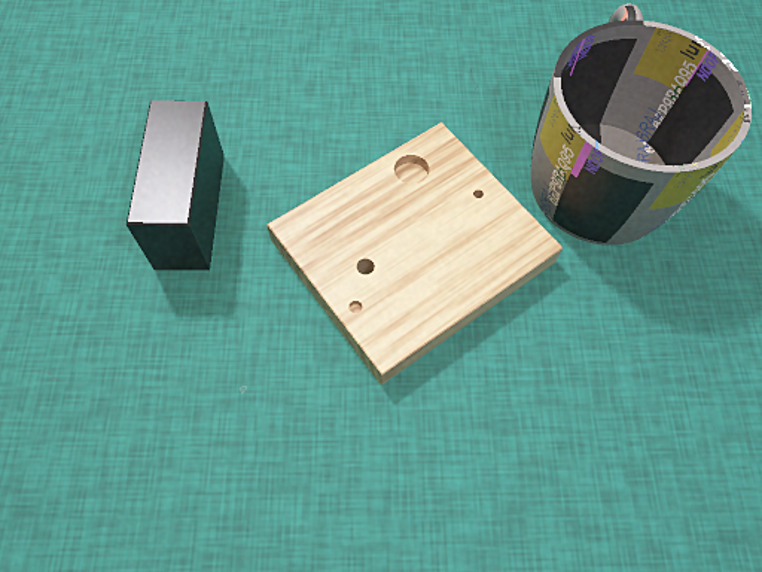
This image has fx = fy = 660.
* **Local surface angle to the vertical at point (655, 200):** 2 deg
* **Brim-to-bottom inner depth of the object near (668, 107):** 5.7 centimetres
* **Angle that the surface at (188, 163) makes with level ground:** 1 deg
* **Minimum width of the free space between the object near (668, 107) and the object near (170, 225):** 14.2 centimetres
